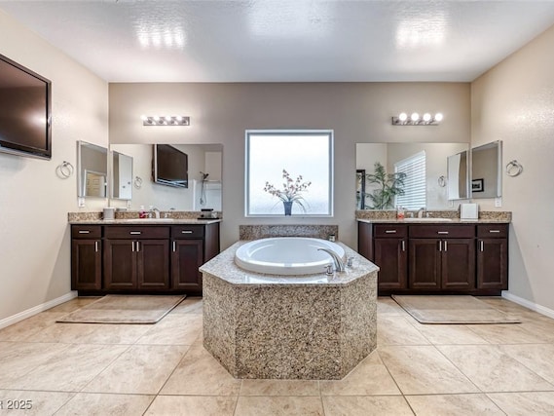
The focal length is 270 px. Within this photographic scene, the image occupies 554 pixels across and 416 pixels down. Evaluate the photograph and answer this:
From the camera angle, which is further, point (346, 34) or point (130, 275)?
point (130, 275)

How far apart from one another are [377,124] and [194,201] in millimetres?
2638

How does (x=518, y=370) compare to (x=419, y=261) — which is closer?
(x=518, y=370)

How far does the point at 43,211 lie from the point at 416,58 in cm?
419

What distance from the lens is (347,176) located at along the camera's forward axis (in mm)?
3525

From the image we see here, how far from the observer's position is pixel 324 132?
358 cm

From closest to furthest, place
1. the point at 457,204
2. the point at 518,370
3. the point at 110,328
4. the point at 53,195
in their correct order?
the point at 518,370 → the point at 110,328 → the point at 53,195 → the point at 457,204

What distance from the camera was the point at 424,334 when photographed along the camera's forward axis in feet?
7.00

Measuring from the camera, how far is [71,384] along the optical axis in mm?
1641

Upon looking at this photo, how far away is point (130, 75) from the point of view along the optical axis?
343cm

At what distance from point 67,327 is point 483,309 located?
3851 mm

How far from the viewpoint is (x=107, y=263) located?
3.12 meters

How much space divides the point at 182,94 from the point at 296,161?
1.74m

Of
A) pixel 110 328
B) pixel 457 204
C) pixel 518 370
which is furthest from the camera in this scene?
pixel 457 204

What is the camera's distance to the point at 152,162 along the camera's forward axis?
3672 millimetres

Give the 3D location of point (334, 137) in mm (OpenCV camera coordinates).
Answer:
(765, -925, 3525)

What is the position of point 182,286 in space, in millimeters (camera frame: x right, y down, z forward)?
(-1058, 890, 3088)

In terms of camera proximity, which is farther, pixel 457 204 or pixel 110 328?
pixel 457 204

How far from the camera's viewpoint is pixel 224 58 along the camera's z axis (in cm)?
299

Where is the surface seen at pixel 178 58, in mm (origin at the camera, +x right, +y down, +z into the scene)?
(-1073, -1637, 3011)

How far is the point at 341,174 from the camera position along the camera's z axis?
11.6ft

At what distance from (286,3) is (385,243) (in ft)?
8.19

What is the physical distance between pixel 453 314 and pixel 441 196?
5.31ft
